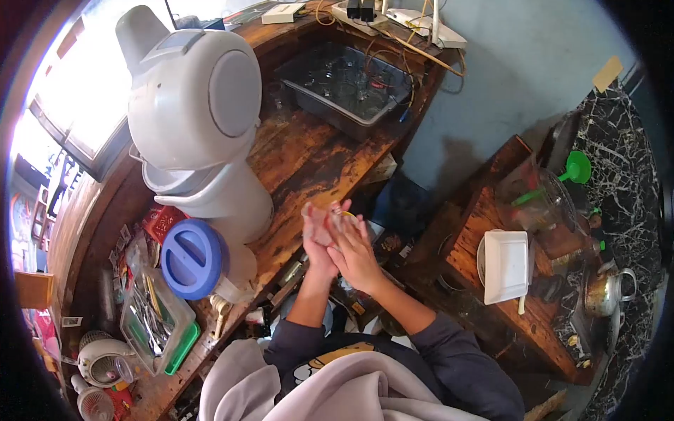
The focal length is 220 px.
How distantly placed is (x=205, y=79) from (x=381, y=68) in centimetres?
68.2

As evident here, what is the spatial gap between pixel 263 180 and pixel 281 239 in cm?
17.5

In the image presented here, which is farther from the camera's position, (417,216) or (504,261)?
(417,216)

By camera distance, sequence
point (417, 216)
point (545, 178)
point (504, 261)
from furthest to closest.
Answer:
point (417, 216) > point (504, 261) > point (545, 178)

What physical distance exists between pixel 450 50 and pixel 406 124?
0.30 meters

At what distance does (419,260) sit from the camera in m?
0.96

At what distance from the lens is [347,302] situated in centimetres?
122.5

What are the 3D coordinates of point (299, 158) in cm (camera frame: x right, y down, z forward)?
(-10.8, -14.7, 60.0)

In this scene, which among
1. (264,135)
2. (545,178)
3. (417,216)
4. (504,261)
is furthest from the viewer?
(417,216)

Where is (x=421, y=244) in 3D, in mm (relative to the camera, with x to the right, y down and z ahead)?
(426, 171, 1029)

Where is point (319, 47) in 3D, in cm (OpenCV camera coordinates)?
(-7.2, -64.3, 67.9)

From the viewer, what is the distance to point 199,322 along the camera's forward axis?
17.16 inches

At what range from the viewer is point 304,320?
36.4 centimetres

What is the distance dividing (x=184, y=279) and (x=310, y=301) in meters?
0.23

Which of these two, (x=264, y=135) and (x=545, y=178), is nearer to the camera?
(x=545, y=178)

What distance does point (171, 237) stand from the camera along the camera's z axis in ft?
0.93

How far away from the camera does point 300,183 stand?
58.1cm

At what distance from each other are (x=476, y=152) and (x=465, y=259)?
0.50m

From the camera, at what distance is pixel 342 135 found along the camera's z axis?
62.8 cm

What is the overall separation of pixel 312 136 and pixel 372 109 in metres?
0.20

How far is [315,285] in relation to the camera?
14.99 inches

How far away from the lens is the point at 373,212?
1.44 meters
